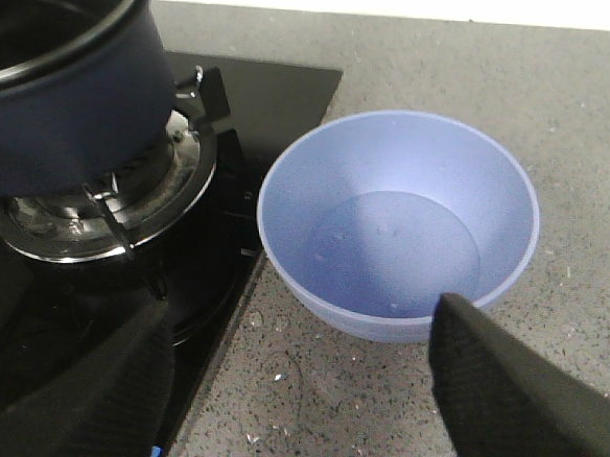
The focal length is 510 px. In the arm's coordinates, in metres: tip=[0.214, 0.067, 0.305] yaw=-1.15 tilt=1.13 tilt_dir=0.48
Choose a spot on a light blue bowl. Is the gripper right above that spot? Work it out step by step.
Light blue bowl: pixel (391, 209)
Spot straight below the gripper: below the picture
Offset right in the picture ≈ 0.041 m
Offset up in the picture ≈ 0.175 m
Picture right, in the arm's axes = (cos(yaw), sin(yaw)) = (cos(-1.15), sin(-1.15)) = (0.408, -0.913)
Picture up, in the arm's axes = (-sin(yaw), cos(yaw)) = (0.913, 0.408)
Move = offset right × picture right + offset up × picture up = 0.041 × (0.408, -0.913) + 0.175 × (0.913, 0.408) = (0.177, 0.034) m
New position = tip + move = (0.214, 0.067) + (0.177, 0.034) = (0.391, 0.101) m
Distance to move = √(0.177² + 0.034²) = 0.180 m
Lined up (within 0.02 m)? 0.180 ≥ 0.02, so no
